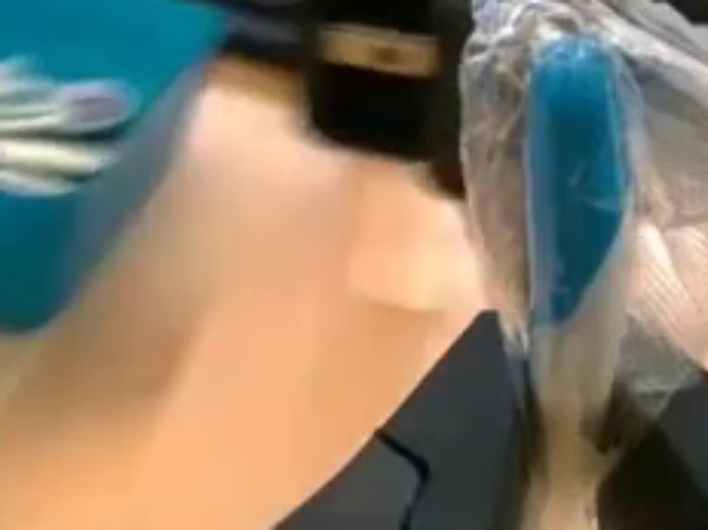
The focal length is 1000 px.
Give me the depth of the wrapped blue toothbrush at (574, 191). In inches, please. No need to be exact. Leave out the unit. 3
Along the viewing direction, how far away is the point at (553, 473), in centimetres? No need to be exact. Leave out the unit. 9
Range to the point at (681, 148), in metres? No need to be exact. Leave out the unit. 0.09
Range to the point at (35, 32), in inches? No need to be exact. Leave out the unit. 19
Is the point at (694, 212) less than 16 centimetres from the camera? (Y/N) Y
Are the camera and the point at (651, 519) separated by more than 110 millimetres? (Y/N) N
